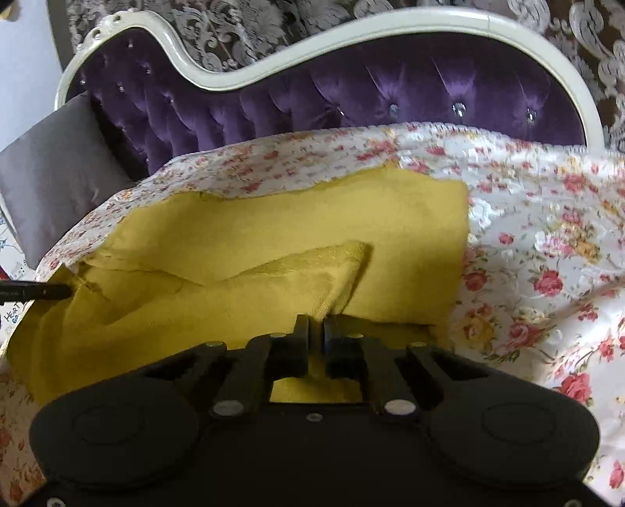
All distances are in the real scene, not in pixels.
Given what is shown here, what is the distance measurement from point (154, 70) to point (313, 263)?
2.409ft

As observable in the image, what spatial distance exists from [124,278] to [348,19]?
476 mm

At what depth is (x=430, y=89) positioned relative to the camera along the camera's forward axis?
0.32m

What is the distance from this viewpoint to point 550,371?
99 millimetres

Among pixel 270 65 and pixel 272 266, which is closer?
pixel 272 266

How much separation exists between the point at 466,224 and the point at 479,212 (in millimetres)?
36

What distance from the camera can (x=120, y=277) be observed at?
0.813 feet

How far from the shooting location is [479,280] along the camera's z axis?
16.2 cm

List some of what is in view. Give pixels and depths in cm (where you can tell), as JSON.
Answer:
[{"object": "purple tufted headboard", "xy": [352, 94], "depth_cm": 38.0}, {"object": "flowered bedspread", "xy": [547, 242], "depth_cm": 16.7}, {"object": "grey cushion", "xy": [55, 168]}]

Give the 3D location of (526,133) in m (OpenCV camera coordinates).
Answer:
(0.272, -0.158, 0.277)

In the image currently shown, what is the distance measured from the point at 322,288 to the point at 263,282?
37 mm

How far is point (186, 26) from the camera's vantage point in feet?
1.50

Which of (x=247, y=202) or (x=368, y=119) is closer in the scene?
(x=247, y=202)

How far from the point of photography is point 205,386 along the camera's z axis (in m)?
0.07

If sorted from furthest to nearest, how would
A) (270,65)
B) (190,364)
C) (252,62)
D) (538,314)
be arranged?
(252,62)
(270,65)
(538,314)
(190,364)

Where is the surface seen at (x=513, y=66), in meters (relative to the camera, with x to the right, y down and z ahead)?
(0.250, -0.241, 0.244)

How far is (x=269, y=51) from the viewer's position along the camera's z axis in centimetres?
45.6

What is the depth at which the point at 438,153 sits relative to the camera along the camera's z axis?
0.29 m
